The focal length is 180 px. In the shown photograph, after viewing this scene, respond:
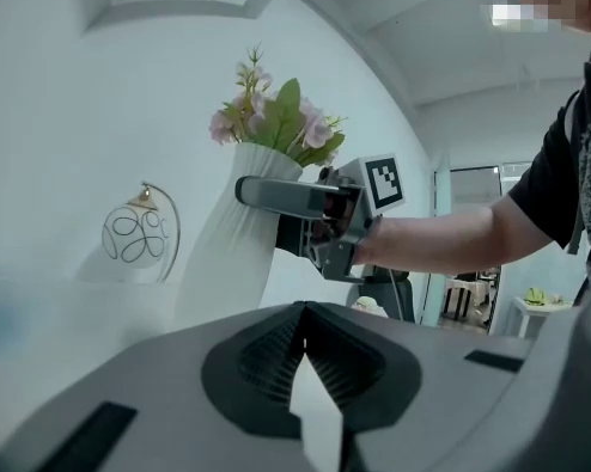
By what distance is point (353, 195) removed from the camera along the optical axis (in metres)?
0.18

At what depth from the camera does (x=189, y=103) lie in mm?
395

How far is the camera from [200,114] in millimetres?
419

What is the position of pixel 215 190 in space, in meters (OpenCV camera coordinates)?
(-0.229, -0.126, 0.483)

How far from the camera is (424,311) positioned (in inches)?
76.10

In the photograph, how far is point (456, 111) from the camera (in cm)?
156.3

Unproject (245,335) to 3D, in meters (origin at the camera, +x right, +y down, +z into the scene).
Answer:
(-0.021, 0.043, 0.073)

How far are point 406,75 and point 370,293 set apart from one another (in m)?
2.59

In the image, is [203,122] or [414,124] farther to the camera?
[414,124]

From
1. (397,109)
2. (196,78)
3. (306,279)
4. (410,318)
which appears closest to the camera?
(196,78)

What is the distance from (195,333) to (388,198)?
0.20 metres

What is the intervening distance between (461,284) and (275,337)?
3.64m

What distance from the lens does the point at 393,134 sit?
1193mm

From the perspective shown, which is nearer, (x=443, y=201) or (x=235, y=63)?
(x=235, y=63)

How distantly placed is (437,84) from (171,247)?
3089 mm

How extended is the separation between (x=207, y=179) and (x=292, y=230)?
0.39 meters

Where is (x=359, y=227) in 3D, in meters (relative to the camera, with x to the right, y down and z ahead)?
(0.066, -0.008, 0.180)

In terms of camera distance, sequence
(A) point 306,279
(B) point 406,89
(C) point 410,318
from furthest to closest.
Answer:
1. (B) point 406,89
2. (C) point 410,318
3. (A) point 306,279

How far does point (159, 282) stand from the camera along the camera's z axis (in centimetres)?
39.3

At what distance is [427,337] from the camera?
5.9cm

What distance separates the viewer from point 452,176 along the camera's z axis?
6.088 feet

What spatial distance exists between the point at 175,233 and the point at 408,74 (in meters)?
2.86

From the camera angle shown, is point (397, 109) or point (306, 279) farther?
point (397, 109)
